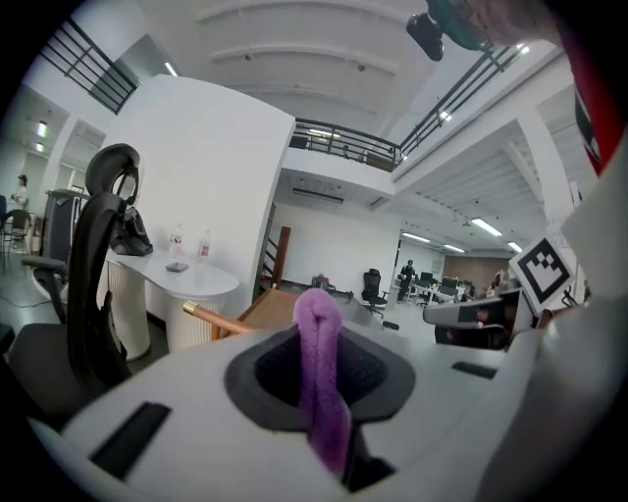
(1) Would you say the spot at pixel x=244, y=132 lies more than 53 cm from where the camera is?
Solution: yes
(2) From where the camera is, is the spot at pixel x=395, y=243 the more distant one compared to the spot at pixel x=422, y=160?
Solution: yes
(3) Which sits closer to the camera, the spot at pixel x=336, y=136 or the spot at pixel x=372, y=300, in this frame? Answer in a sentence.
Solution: Comparing the spot at pixel x=336, y=136 and the spot at pixel x=372, y=300, the smaller distance from the camera belongs to the spot at pixel x=336, y=136.
